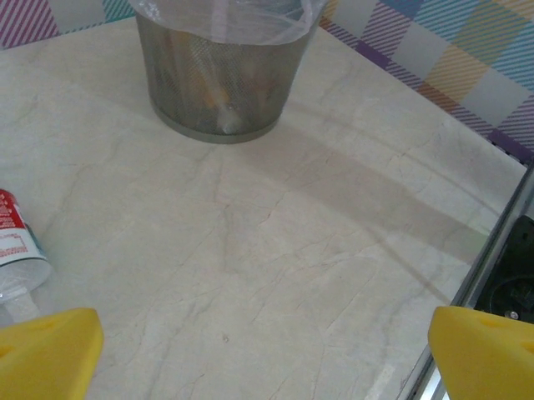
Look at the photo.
To push the red-labelled bottle located at <17, 242> off the farther of the photo's left and right edges, which side of it do I poke, right or left? -> left
If the gripper must move toward the red-labelled bottle located at <17, 242>, should it shift left or right in this view? -> left
